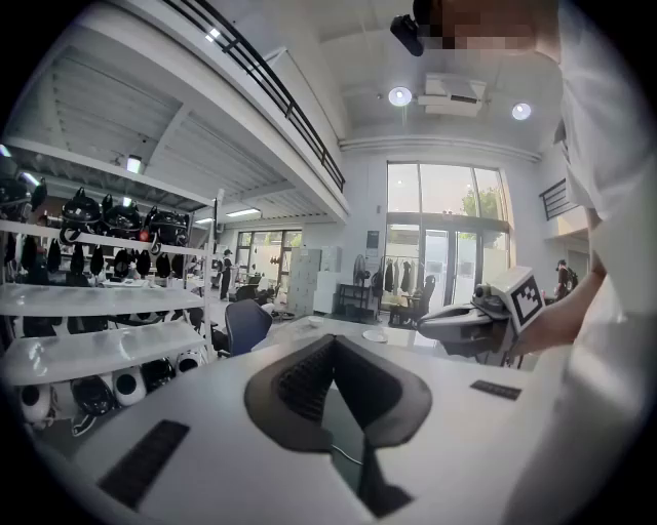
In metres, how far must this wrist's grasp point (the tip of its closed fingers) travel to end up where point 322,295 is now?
3.828

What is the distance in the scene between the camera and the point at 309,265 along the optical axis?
410.5 centimetres

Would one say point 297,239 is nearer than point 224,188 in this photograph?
No

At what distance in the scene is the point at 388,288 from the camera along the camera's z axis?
3.754m

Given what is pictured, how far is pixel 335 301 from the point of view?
12.611 feet

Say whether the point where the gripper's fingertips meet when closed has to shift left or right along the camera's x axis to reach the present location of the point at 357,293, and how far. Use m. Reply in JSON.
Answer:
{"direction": "right", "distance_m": 0.676}

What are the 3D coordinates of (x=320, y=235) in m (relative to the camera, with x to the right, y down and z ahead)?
(-0.296, -0.804, 4.555)

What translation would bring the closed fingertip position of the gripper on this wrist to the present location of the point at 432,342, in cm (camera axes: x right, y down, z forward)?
(59.3, 42.5, 65.3)

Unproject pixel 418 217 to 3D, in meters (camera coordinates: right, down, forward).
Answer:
(2.387, -1.219, 3.842)

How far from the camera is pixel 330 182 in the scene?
2805 millimetres

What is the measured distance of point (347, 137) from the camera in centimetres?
407.1

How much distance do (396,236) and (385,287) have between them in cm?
142.3

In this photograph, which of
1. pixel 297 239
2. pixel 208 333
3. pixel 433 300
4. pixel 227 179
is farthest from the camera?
pixel 297 239

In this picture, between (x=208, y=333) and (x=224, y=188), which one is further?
(x=224, y=188)

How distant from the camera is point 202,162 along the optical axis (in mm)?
1883

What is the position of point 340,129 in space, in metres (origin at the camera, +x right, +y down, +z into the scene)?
(0.272, -3.818, 3.663)

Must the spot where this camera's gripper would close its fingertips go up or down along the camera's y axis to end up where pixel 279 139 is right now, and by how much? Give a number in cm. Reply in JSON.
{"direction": "up", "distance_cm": 155.0}

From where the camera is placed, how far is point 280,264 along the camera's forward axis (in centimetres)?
529.8

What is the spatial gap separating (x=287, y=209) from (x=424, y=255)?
3.975 m

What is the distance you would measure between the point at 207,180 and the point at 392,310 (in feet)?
15.819

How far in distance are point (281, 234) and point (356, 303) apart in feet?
11.453

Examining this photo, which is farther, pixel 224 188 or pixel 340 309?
pixel 340 309

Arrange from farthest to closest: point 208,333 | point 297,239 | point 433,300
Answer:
point 297,239 > point 433,300 > point 208,333

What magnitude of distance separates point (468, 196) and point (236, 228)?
8133mm

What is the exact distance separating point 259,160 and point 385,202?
10.708ft

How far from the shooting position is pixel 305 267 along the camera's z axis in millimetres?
4140

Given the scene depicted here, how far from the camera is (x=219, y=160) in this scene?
191.5 cm
